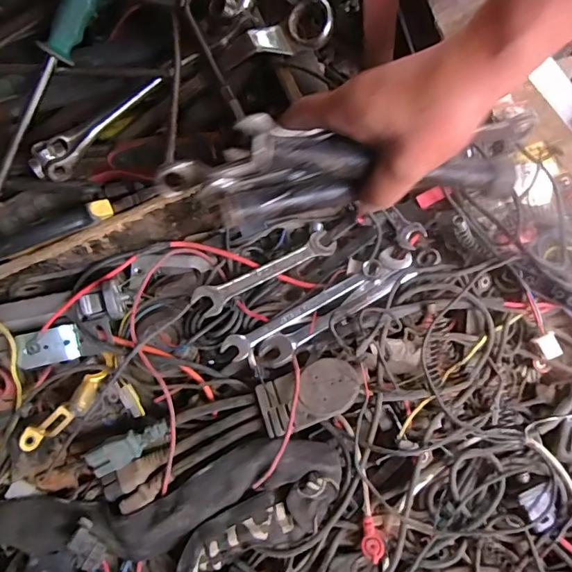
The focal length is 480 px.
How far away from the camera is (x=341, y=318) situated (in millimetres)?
421

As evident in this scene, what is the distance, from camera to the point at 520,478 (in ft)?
1.27

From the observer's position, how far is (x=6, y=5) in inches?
17.57

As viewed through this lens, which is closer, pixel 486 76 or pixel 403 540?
pixel 486 76

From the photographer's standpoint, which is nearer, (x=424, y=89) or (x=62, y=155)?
(x=424, y=89)

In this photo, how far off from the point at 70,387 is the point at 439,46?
1.309 feet

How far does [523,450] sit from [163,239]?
0.37 metres

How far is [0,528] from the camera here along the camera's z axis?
40.8 cm

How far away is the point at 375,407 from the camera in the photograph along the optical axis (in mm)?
398

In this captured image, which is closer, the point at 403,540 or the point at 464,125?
the point at 464,125

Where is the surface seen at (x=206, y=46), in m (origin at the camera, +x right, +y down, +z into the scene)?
(-0.071, -0.215, 0.428)

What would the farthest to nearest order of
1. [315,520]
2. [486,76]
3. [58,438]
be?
[58,438] → [315,520] → [486,76]

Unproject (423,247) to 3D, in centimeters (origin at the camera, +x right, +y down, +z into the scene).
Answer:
(13.0, -3.7, 45.4)

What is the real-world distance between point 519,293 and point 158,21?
42.3 cm

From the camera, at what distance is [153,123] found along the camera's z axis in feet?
1.53

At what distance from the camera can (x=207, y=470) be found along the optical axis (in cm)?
38.8

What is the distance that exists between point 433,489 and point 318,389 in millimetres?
128

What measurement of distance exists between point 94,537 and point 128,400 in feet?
0.35

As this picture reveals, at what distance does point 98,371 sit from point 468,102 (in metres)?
0.35

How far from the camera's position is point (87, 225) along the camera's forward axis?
1.340ft

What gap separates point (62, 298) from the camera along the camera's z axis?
432 millimetres

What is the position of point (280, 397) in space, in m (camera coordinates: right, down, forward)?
(-0.004, 0.091, 0.392)

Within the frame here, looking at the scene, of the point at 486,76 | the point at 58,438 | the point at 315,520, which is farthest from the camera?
the point at 58,438
